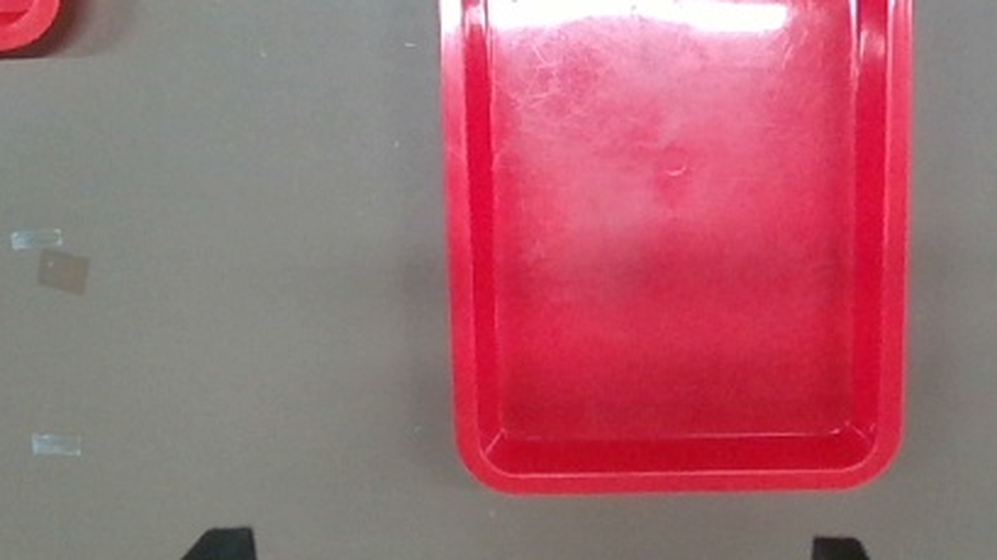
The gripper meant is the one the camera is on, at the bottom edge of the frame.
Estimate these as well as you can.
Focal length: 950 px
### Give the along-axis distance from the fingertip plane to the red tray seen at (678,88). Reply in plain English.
To be level with the red tray seen at (678,88), the gripper must still advance 41 centimeters.

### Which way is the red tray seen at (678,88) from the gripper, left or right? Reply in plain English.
The red tray seen at (678,88) lies to the gripper's right.

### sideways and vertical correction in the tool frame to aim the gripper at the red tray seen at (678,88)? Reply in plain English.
The in-plane displacement from the gripper axis to the red tray seen at (678,88) amounts to 6 centimeters right and 9 centimeters up.

